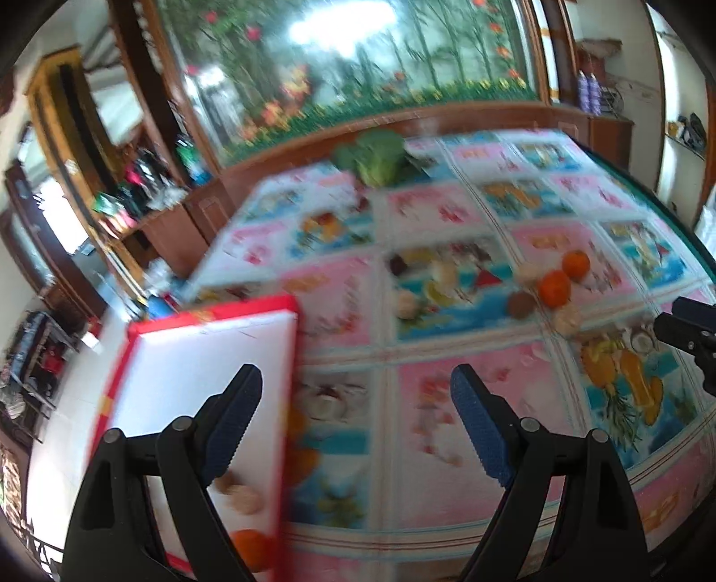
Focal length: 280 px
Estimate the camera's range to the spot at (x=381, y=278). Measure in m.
0.286 m.
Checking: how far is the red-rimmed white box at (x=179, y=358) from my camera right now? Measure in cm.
26.6 cm.
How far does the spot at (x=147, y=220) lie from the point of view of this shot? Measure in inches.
47.5 in.
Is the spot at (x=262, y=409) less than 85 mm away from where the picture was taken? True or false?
False.
